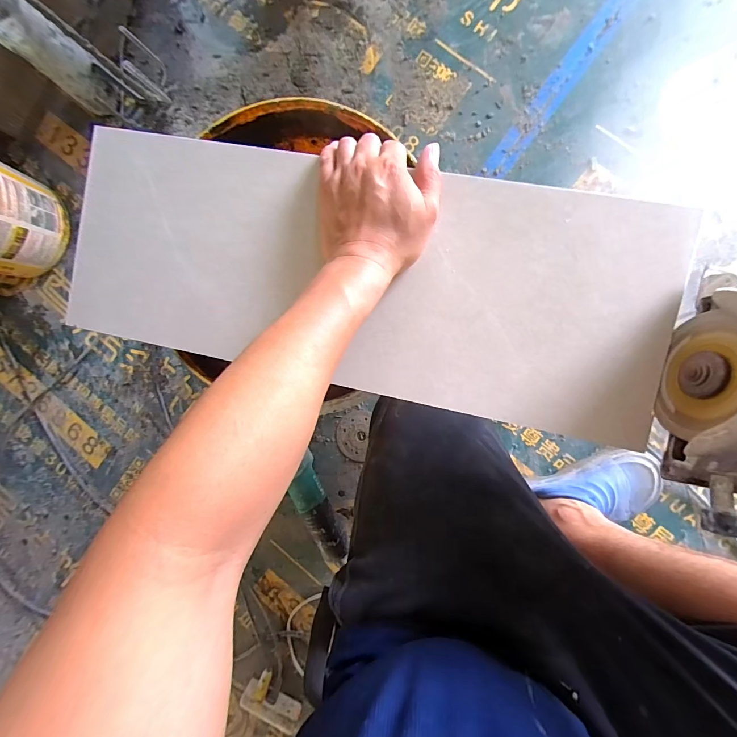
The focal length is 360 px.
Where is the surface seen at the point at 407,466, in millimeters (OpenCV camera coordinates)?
(47, 116, 423)

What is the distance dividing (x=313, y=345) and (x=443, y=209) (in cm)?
18.3

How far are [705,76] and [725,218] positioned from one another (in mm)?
243

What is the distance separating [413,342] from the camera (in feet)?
1.080

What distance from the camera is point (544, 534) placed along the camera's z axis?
364 millimetres

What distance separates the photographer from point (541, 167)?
0.633 metres

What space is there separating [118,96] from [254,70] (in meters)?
0.289

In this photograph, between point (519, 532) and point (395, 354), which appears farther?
point (519, 532)

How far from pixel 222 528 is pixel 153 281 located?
30.0 centimetres

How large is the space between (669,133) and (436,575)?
2.553ft

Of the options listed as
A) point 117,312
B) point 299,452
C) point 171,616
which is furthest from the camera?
point 117,312

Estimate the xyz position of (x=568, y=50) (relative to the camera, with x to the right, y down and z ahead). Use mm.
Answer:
(347, -552, 620)

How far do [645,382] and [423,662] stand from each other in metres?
0.315

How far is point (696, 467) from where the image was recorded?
9.98 inches

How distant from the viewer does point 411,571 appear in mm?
397

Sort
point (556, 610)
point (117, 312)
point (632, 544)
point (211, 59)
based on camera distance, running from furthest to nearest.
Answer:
point (211, 59), point (632, 544), point (117, 312), point (556, 610)

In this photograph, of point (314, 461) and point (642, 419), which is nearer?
point (642, 419)

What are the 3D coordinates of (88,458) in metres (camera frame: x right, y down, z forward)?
(-0.609, 0.196, 0.775)

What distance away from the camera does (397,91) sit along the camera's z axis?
2.187 ft

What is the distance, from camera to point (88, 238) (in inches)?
15.09

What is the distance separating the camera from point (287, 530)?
0.717 metres

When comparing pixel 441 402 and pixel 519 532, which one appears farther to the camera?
pixel 519 532

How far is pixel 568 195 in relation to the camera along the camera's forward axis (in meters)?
0.304
